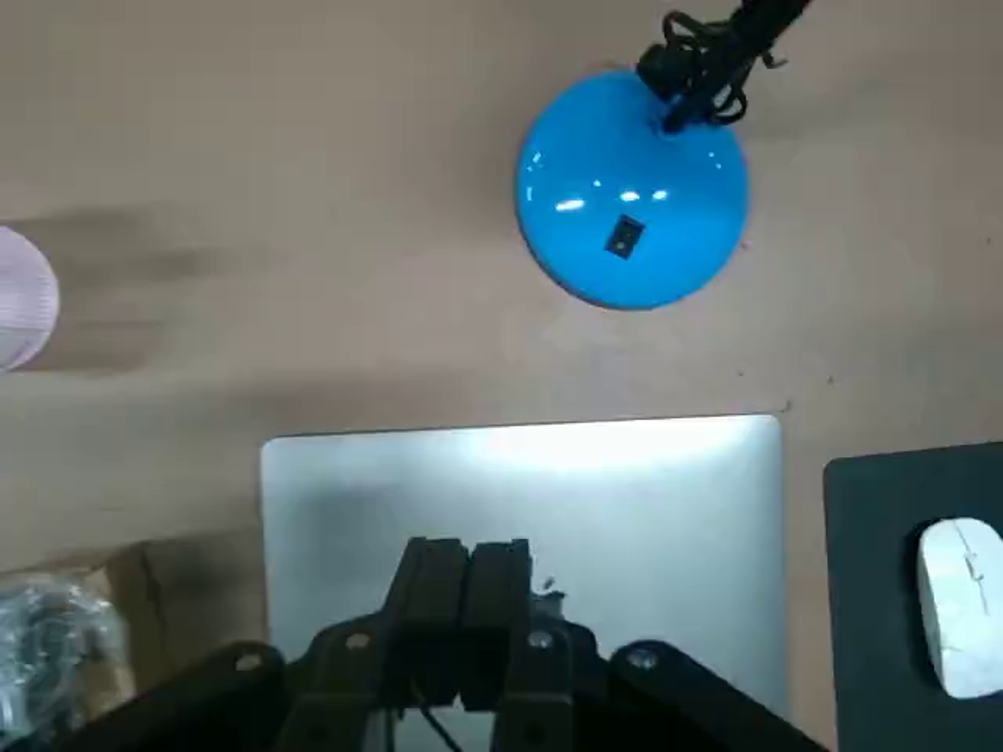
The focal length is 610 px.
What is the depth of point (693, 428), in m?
0.362
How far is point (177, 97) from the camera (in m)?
0.331
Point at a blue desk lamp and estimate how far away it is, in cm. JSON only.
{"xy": [630, 188], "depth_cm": 35.5}
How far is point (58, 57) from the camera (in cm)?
32.3
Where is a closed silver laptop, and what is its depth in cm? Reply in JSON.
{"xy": [643, 502], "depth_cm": 36.0}
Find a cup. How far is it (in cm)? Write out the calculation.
Location: (18, 300)
Endpoints: (29, 240), (29, 361)
Span in pixels = 361 - 240 = 121 px
Actual span: about 6.3 cm
Depth = focal length * actual span / span in pixels = 610 * 6.3 / 121 = 31.8 cm
